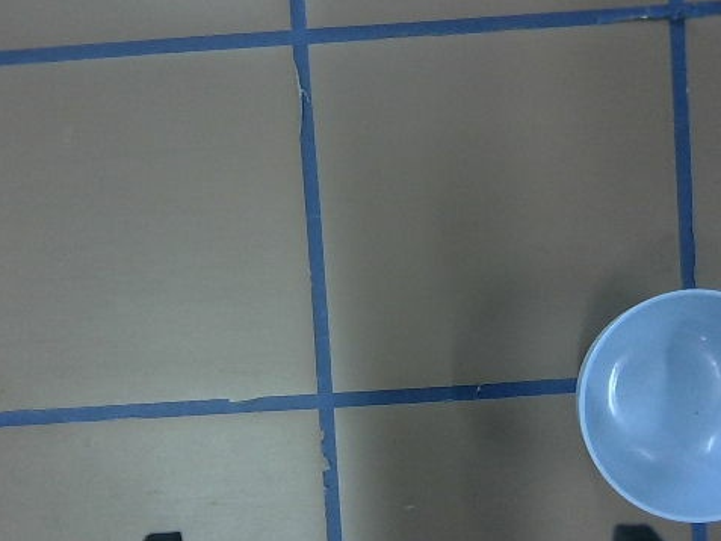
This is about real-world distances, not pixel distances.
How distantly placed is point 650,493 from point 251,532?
253 mm

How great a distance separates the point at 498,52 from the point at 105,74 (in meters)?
0.258

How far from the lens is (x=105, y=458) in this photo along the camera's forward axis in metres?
0.461

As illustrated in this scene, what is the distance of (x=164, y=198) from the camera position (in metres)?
0.462

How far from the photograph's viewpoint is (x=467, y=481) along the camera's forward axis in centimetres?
46.3

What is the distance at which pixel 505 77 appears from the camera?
46.5 centimetres

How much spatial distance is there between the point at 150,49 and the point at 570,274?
0.314 metres

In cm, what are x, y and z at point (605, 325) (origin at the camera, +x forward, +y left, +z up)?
(46.6, -16.1, -3.7)

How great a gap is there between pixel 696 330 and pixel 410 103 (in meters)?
0.232

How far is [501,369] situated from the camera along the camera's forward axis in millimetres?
464

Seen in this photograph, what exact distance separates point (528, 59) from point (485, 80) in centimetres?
3.1

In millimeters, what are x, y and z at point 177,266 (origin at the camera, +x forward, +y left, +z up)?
(462, 121, 2)

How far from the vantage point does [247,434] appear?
462mm

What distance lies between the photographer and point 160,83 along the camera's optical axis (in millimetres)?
462

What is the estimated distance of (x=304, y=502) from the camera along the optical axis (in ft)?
1.515

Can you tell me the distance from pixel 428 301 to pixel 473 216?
6.3cm

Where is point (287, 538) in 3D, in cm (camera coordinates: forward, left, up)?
(46.1, 4.8, -17.9)

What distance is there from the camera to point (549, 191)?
1.525 ft
